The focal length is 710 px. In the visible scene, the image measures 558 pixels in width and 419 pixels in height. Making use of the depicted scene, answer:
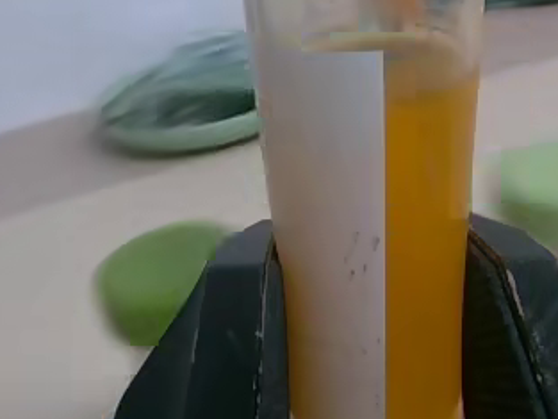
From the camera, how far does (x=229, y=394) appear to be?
6.4 cm

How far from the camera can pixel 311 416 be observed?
8.9 cm

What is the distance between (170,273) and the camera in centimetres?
15.3

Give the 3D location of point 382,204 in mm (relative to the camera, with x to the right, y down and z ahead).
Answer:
(11, -1, 75)

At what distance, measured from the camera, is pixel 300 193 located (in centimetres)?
7.8

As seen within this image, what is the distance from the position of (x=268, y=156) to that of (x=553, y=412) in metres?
0.040

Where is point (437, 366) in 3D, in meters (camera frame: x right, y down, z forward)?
(0.019, 0.019, 0.084)

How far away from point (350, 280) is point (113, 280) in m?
0.086

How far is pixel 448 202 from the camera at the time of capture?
7.8 centimetres

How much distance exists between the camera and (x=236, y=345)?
0.068 metres

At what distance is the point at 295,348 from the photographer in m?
0.087

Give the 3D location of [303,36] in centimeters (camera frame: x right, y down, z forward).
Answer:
(0.3, -1.8, 7.2)

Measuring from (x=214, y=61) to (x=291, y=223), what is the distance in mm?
509

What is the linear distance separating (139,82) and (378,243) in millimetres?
540

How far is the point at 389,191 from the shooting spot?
74 millimetres

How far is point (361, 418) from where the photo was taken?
8.6 cm

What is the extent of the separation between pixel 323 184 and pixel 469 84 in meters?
0.019
